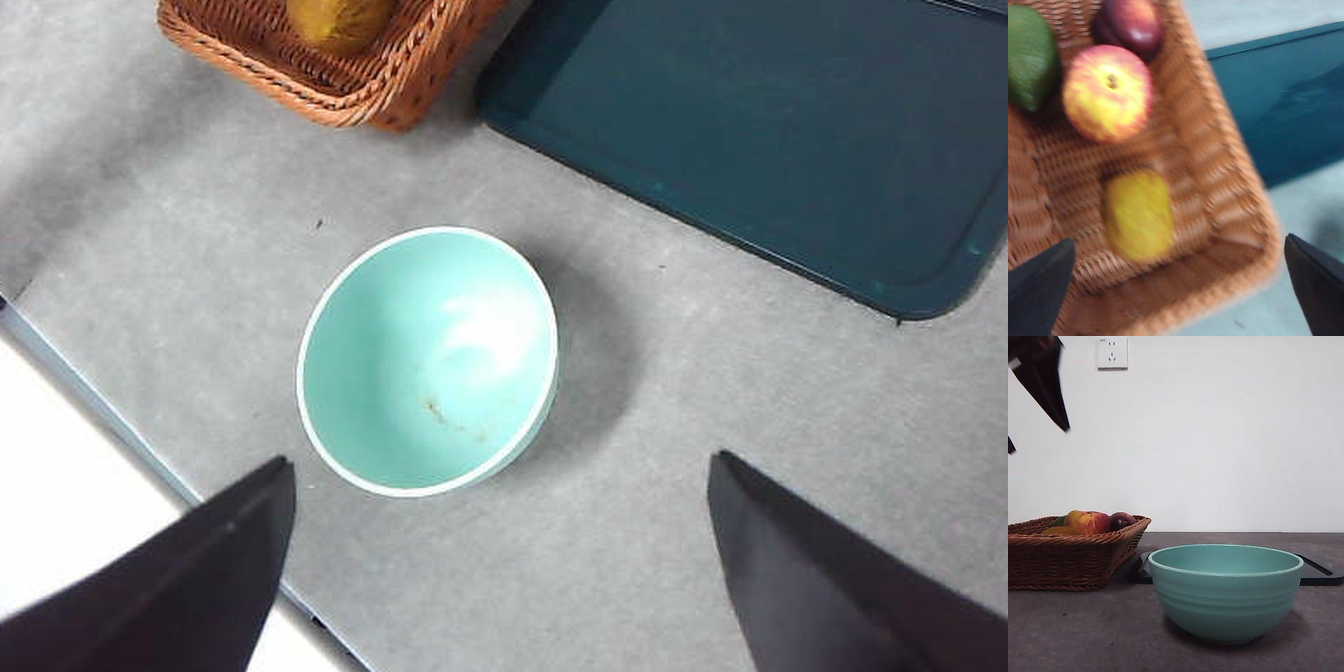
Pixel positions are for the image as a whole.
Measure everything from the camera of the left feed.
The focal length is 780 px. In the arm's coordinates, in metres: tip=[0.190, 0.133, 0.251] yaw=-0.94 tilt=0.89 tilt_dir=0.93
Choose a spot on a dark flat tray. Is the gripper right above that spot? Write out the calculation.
Dark flat tray: at (773, 92)
Where the gripper would land: (692, 607)
Offset right in the image ≈ 0.065 m
Offset up in the image ≈ 0.233 m
Image right, in the arm's axes = (cos(yaw), sin(yaw)) = (cos(-0.94), sin(-0.94)) = (0.590, -0.808)
Image up, in the arm's axes = (-sin(yaw), cos(yaw)) = (0.808, 0.590)
Move = offset right × image right + offset up × image up = 0.065 × (0.590, -0.808) + 0.233 × (0.808, 0.590) = (0.227, 0.085) m
Target = tip + move = (0.190, 0.133) + (0.227, 0.085) = (0.417, 0.218) m
Distance to move = √(0.227² + 0.085²) = 0.242 m
Lined up (within 0.02 m)? 0.242 ≥ 0.02, so no
